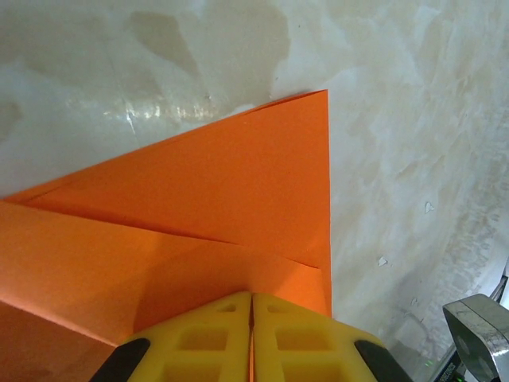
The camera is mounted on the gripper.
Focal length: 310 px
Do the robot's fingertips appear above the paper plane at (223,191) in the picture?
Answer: no
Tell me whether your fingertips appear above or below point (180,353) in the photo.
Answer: above
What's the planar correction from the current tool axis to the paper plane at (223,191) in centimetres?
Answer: left: 0.7 and up: 3.9
